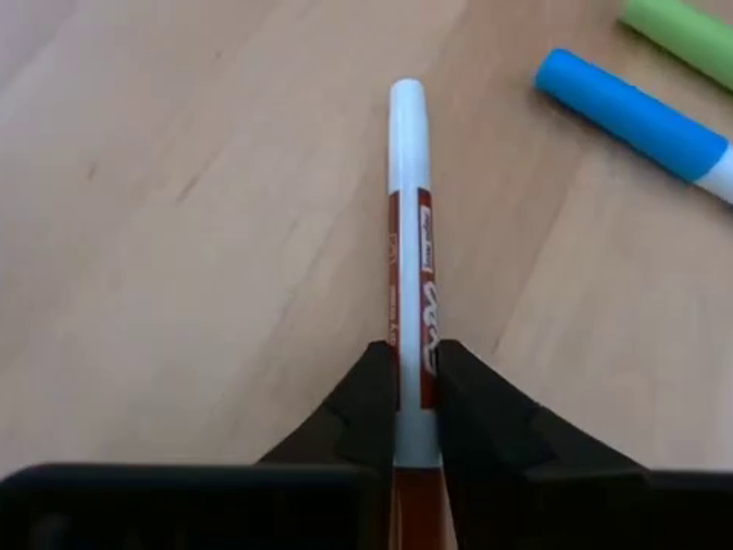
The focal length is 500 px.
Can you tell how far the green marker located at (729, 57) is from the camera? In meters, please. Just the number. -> 0.114
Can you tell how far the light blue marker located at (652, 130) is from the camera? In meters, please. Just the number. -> 0.108
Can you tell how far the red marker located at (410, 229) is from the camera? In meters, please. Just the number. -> 0.102
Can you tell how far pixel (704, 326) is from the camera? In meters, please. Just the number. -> 0.104
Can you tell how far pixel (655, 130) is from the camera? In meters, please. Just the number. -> 0.108
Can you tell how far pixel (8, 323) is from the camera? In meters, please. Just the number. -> 0.098
